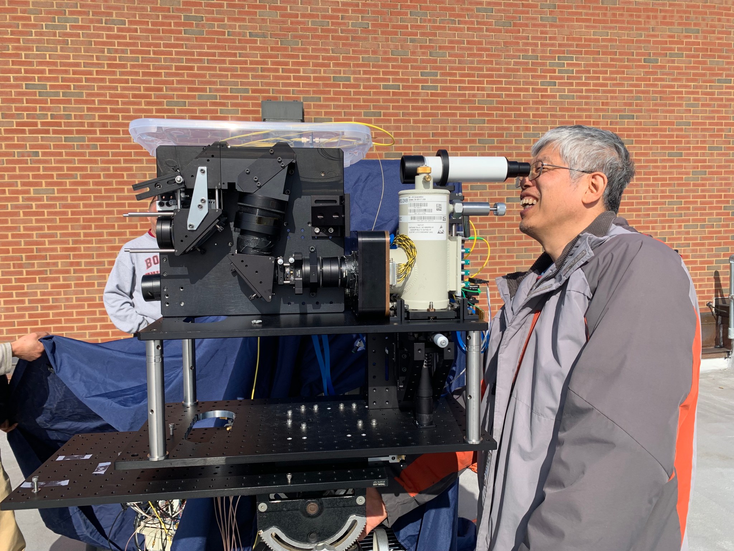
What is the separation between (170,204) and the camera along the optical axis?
1.35 m

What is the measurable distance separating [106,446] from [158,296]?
1.71 feet

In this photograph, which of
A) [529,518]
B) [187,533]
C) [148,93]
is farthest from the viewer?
[148,93]

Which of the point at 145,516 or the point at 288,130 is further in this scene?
the point at 145,516

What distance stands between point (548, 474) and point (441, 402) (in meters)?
0.46

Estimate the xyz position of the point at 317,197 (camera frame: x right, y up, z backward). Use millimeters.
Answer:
(-135, 214, -1409)

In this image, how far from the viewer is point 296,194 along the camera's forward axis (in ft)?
4.72

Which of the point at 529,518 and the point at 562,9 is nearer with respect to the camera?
the point at 529,518

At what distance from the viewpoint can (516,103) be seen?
4980mm

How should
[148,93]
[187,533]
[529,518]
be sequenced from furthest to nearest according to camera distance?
1. [148,93]
2. [187,533]
3. [529,518]

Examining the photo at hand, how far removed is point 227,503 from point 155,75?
3.62 m

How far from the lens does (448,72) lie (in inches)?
189

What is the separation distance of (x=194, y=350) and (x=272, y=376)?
29.5 inches

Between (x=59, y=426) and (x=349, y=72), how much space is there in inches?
142

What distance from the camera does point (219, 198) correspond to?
1.33 m

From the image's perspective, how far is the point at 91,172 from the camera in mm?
4348

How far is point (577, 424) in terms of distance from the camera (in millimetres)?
1176

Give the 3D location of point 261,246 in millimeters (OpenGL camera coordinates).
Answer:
(-279, 76, -1354)

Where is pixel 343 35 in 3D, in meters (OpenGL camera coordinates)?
(-0.21, 2.14, -4.59)

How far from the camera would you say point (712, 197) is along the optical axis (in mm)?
5465

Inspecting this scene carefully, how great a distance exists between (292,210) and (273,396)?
127cm

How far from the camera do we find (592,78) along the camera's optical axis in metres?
5.08
